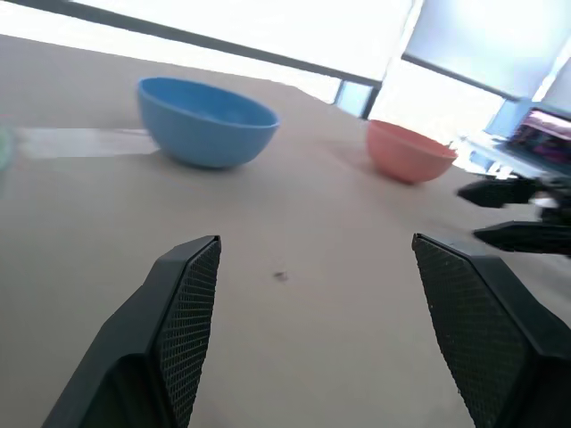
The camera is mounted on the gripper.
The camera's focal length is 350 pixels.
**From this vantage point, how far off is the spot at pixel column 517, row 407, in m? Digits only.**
0.061

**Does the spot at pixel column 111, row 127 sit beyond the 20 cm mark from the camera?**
Yes.

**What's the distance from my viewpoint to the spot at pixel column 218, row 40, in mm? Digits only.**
957

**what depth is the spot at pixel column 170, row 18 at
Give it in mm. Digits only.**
856

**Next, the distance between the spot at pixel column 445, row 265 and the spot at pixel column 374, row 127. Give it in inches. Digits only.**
16.7

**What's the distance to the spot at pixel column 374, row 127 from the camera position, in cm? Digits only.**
48.1

